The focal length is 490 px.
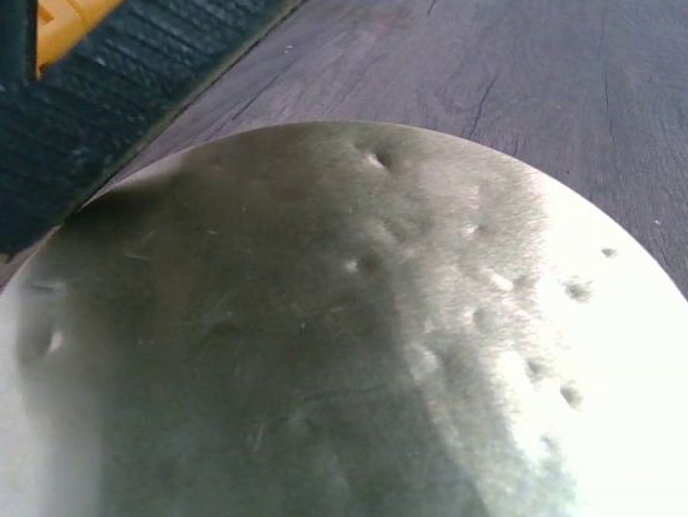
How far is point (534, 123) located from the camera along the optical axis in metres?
0.233

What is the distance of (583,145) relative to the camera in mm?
221

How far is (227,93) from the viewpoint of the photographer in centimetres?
23.8

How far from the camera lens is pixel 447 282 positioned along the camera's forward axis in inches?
2.39

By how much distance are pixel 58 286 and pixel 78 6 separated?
21.3 cm

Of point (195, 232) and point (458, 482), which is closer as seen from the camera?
point (458, 482)

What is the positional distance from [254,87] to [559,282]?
217 millimetres

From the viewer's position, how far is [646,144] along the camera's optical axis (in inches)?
8.86

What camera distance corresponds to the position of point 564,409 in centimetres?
4.9

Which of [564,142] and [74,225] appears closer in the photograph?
[74,225]

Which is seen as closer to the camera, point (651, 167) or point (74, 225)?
point (74, 225)

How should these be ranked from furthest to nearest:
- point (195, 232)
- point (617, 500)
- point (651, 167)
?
1. point (651, 167)
2. point (195, 232)
3. point (617, 500)

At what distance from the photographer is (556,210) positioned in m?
0.069

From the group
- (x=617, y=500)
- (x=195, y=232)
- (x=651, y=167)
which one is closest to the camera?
(x=617, y=500)

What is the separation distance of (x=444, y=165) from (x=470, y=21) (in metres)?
0.303

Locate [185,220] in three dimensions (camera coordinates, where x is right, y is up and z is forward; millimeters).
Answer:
(-22, 5, 67)

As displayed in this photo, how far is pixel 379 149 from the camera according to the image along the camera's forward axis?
79 mm

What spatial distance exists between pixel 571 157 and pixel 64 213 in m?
0.211

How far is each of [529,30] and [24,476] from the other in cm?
36.4

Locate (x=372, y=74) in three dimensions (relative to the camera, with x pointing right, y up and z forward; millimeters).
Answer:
(15, 98, 262)

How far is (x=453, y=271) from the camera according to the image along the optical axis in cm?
6.2

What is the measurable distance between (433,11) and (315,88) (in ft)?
0.493

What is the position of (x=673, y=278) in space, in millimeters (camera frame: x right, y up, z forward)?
(108, -7, 162)
